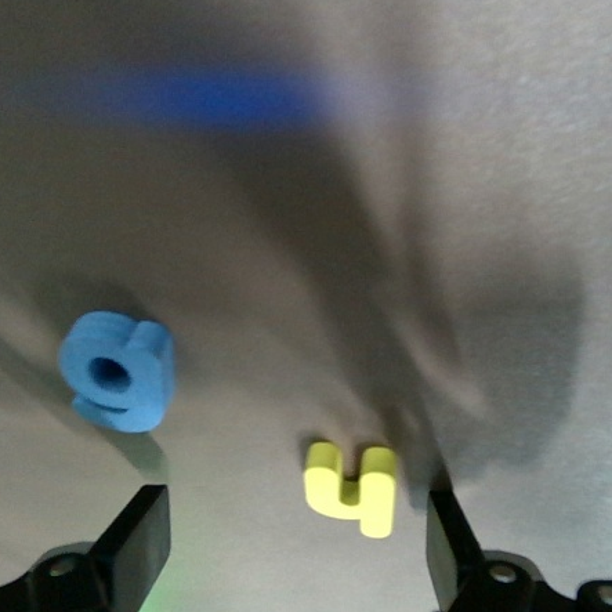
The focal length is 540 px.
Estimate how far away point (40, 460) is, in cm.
16.1
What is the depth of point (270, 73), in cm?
7.8
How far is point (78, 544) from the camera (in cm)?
18.0
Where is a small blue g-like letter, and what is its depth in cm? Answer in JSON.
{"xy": [116, 357], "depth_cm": 11.4}
